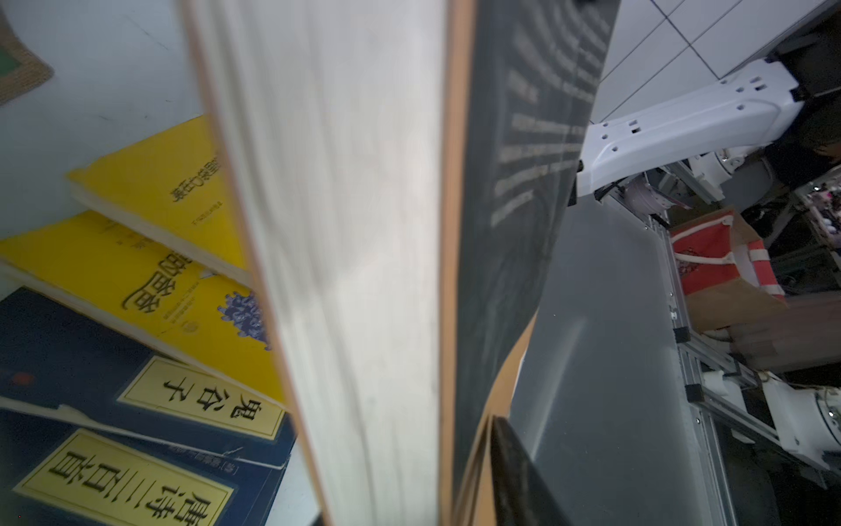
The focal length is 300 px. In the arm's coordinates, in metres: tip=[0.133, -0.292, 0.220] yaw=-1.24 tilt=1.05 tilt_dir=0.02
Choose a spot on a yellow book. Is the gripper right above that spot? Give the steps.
Yellow book: at (86, 261)
Going straight down, the gripper lands at: (322, 436)
Error right in the picture: about -0.169 m
Error up in the picture: about 0.092 m
Picture right, in the arm's axes = (cos(yaw), sin(yaw)) = (cos(-1.24), sin(-1.24)) = (0.325, -0.946)
Picture up, in the arm's axes = (-sin(yaw), cos(yaw)) = (0.946, 0.325)
Move = error right * picture right + error up * picture up = -0.169 * (0.325, -0.946) + 0.092 * (0.946, 0.325) = (0.032, 0.190) m
Target = tip + move = (0.133, -0.292) + (0.032, 0.190) = (0.165, -0.102) m
Length of the move = sqrt(0.032^2 + 0.190^2) = 0.193 m
Lined up (within 0.02 m)? 0.193 >= 0.02, so no
